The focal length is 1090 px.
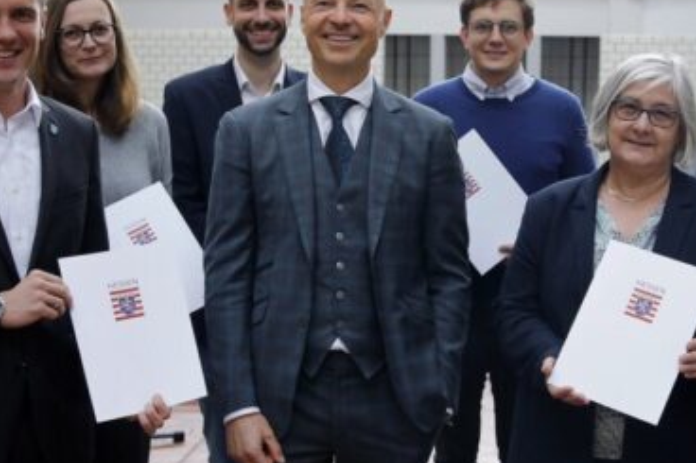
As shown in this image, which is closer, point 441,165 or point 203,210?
point 441,165

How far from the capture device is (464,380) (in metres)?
2.86

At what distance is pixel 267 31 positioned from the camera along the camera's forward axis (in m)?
2.85

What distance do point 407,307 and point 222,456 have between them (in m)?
0.95

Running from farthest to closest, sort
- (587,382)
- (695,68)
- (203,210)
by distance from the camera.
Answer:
1. (695,68)
2. (203,210)
3. (587,382)

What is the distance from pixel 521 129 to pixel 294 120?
0.92 m

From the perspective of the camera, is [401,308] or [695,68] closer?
[401,308]

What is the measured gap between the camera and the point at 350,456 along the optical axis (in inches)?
83.5

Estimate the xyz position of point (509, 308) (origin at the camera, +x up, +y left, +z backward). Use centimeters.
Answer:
(-16, -33, -221)

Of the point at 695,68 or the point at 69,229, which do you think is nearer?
the point at 69,229

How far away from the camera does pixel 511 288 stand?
2217mm

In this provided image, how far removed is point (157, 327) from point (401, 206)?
1.70ft

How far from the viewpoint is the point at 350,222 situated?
2.10 metres

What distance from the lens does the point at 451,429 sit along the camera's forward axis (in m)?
2.90

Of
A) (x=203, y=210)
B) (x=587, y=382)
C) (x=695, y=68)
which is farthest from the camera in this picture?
(x=695, y=68)

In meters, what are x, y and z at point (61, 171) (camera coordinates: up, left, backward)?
(0.11, 0.53, -2.11)

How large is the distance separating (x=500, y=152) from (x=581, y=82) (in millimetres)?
10384

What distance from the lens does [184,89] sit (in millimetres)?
2859

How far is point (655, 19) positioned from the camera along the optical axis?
486 inches

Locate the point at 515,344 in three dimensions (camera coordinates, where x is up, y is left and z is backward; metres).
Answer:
(-0.23, -0.33, -2.14)

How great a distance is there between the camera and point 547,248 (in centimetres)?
219

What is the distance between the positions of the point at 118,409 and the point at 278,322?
1.11 ft

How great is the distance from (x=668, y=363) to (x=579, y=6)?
11.1 m
